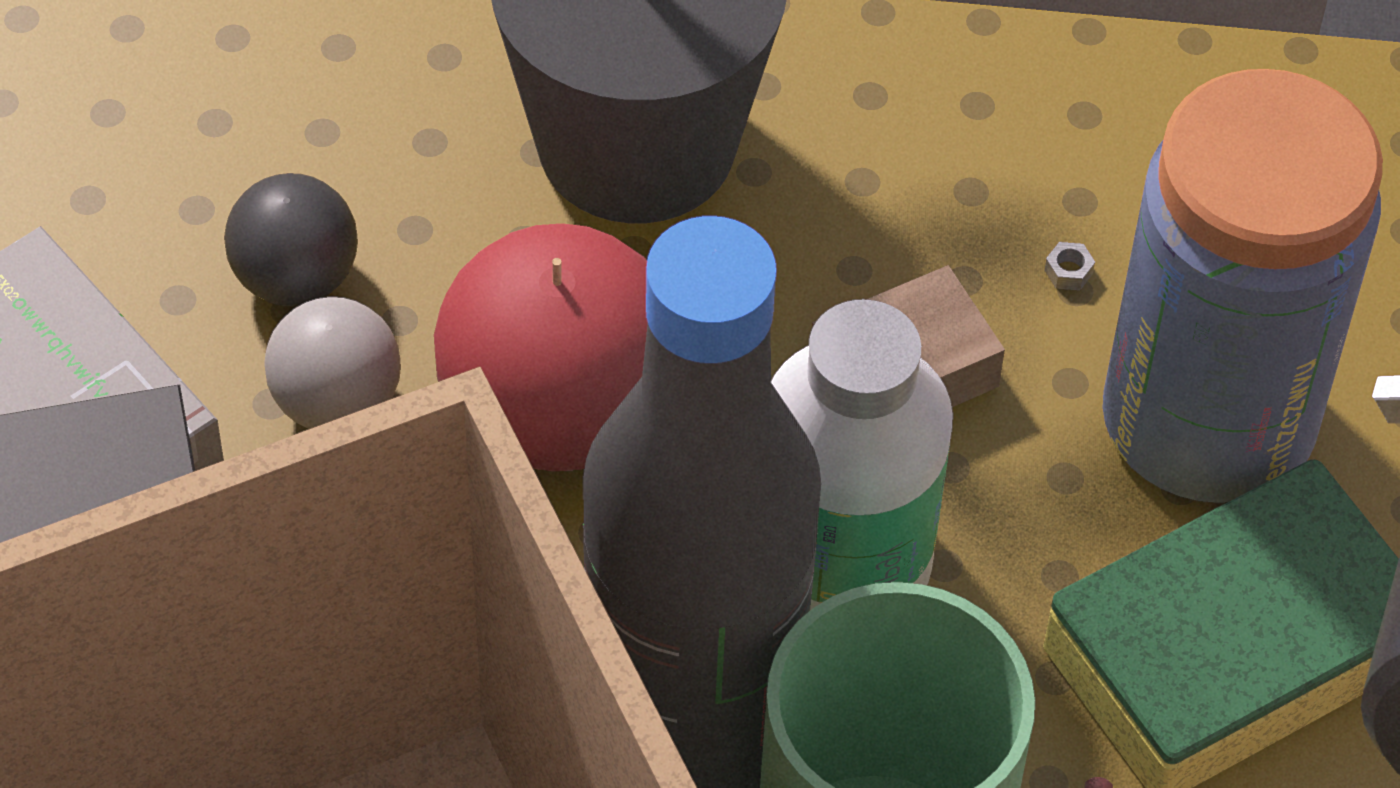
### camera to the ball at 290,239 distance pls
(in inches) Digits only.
44.6

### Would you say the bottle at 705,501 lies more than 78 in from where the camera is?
No.

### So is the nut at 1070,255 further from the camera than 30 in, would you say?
Yes.

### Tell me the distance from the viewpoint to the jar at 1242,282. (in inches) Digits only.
40.7

